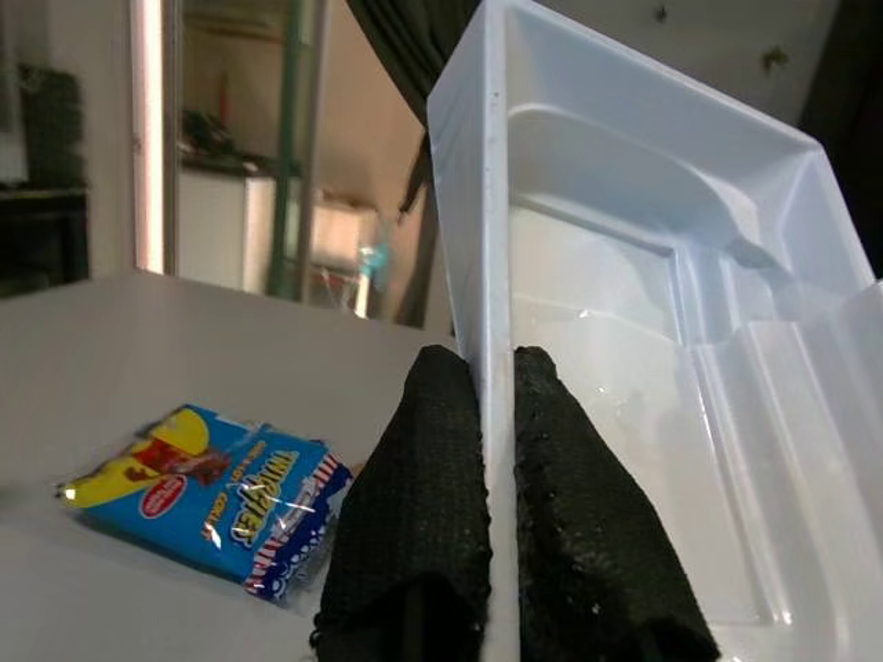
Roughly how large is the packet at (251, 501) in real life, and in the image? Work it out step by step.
Real size ≈ 12.9 cm
Edge pixels: (130, 445), (324, 536)
Apparent size = sqrt((324 - 130)^2 + (536 - 445)^2) = 214 px
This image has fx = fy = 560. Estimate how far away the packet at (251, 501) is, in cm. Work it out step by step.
Depth = focal length * real size / apparent size = 560 * 12.9 / 214 = 33.8 cm
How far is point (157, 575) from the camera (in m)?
0.288
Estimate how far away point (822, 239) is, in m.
0.152
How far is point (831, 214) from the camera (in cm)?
15.1
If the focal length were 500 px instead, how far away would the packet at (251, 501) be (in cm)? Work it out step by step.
Depth = focal length * real size / apparent size = 500 * 12.9 / 214 = 30.1 cm
